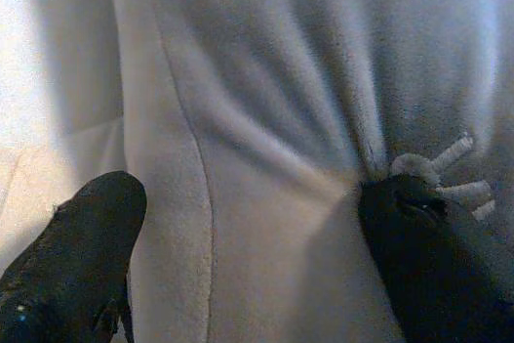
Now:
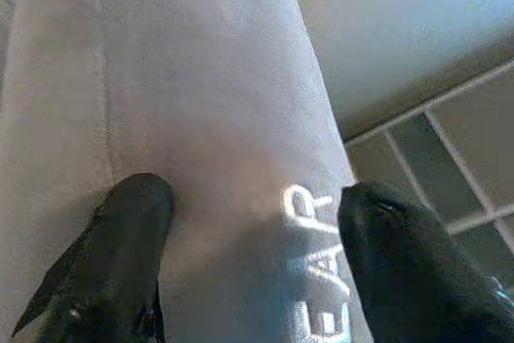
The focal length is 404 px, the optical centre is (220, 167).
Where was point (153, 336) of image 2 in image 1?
on the gripper
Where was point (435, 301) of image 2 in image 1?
on the gripper
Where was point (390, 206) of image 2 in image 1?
on the gripper
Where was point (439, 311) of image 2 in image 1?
on the gripper
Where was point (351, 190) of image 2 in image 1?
on the gripper
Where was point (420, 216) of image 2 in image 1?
on the gripper
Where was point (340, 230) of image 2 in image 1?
on the gripper
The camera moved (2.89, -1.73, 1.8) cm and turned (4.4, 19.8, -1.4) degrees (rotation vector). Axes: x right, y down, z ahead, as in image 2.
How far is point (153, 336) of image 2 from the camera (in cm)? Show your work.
Match in image 1: it moves with the camera, so can't triangulate
Depth ≈ 9.4 cm
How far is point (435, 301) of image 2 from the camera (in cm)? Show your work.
Match in image 1: it moves with the camera, so can't triangulate
Depth ≈ 6.3 cm
